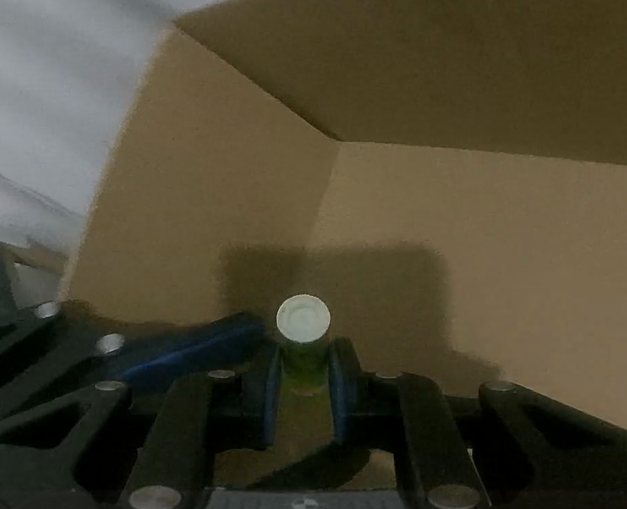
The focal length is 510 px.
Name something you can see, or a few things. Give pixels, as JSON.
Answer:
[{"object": "green bottle", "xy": [304, 363]}, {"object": "cardboard box", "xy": [549, 50]}]

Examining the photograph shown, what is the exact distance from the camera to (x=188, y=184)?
0.684ft

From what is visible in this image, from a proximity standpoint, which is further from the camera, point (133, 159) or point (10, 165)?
point (10, 165)

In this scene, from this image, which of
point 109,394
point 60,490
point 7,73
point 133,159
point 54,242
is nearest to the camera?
point 60,490

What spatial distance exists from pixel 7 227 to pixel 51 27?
41.9 centimetres

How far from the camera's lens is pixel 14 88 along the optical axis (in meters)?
0.866

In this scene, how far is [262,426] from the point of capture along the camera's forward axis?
8.9cm

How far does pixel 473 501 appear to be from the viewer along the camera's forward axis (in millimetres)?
59

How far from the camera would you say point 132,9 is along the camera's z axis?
0.971 meters

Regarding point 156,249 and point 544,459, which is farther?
point 156,249

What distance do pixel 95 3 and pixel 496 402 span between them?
1107 mm

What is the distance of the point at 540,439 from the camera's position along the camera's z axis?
0.071 meters

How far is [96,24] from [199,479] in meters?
1.101

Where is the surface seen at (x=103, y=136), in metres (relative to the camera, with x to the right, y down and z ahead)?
(-0.465, -0.257, 1.048)

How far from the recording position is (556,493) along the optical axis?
0.056m

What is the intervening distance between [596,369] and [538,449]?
0.287 ft

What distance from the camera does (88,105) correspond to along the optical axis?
3.280 ft

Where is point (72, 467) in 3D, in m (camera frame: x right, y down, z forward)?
(-0.034, 0.031, 0.063)
